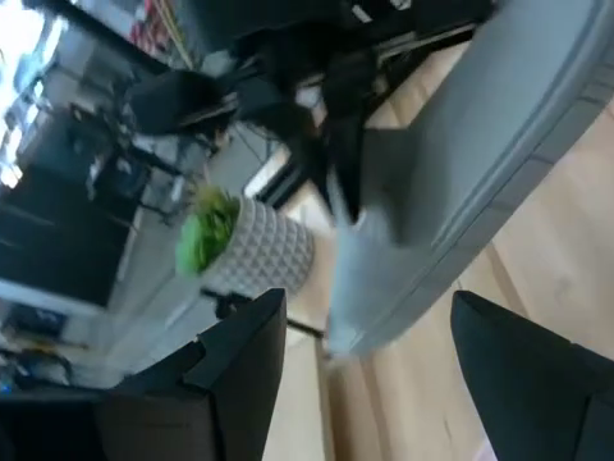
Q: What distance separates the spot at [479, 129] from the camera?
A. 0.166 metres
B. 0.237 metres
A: A.
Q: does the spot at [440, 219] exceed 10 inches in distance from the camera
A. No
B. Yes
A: A.
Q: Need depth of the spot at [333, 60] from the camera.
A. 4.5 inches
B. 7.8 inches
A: B.
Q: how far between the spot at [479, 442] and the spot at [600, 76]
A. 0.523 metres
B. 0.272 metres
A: B.
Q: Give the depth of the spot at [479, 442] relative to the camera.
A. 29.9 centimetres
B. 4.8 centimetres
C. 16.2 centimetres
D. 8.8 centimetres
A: A.
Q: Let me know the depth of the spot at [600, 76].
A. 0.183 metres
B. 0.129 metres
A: B.
